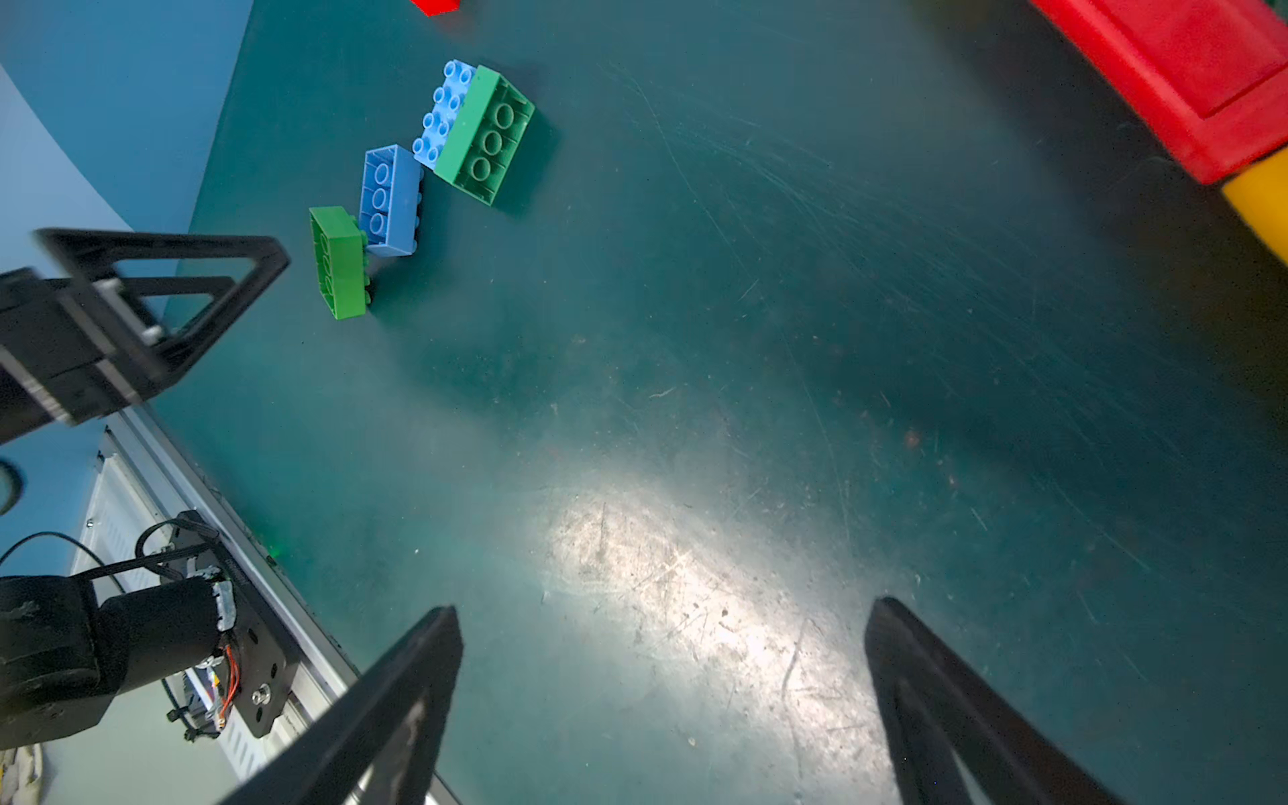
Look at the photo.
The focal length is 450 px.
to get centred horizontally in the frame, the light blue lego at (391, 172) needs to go right.
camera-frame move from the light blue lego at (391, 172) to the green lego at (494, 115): 8 cm to the right, 1 cm up and 4 cm back
